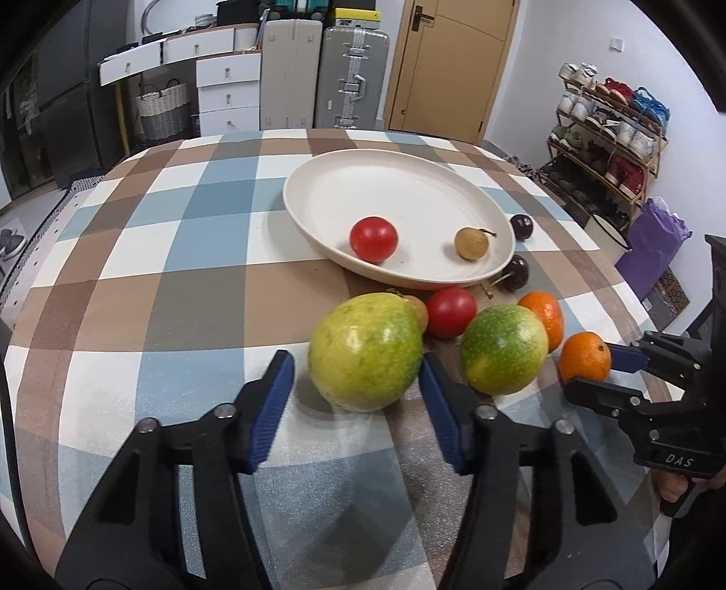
Looking at this photo, what's the depth of the point at column 421, row 51? Reply in plain English.
Answer: It's roughly 146.6 centimeters from the lens.
Looking at this photo, what's the depth of the point at column 166, row 205? Reply in plain English.
Answer: It's roughly 22.3 centimeters from the lens.
Looking at this photo, what's the depth of the point at column 579, row 377? Reply in plain English.
Answer: It's roughly 12.9 centimeters from the lens.
